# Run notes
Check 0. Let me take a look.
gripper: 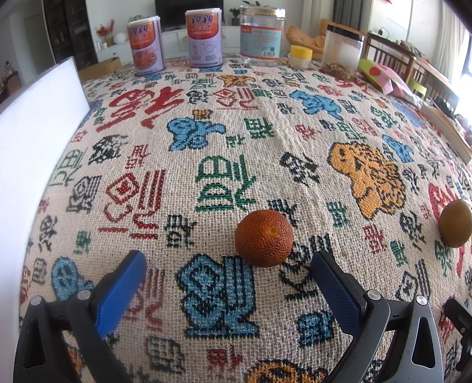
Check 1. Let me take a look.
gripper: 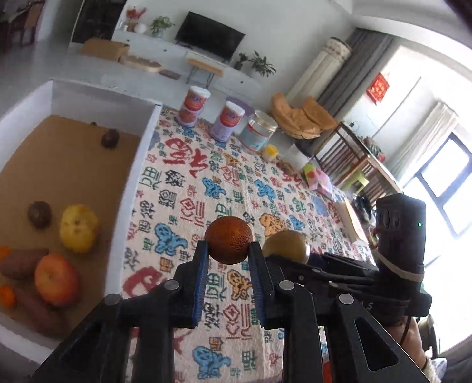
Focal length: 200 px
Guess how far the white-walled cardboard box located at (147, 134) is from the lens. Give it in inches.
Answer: 12.0in
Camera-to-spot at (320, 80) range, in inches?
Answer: 92.2in
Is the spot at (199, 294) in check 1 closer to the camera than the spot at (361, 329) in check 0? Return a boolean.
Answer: false
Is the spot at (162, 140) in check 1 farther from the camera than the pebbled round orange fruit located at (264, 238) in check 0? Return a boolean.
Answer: true
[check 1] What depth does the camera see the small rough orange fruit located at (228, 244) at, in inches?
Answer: 4.8in
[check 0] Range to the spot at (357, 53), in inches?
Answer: 11.2in
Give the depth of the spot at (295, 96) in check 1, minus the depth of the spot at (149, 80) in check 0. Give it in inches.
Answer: 91.8in
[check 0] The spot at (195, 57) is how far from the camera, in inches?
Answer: 11.7in
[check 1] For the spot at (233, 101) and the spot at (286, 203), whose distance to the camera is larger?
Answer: the spot at (233, 101)
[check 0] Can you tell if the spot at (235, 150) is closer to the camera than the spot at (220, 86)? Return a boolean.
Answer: true
